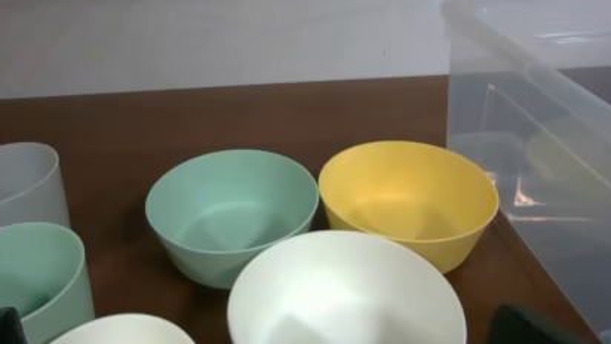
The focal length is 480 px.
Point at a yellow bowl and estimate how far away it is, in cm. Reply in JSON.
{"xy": [407, 192], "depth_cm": 38.9}
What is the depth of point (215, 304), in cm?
31.4
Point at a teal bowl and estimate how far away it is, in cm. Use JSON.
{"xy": [233, 202], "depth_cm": 39.3}
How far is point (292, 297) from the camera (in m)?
0.283
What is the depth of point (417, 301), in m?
0.269
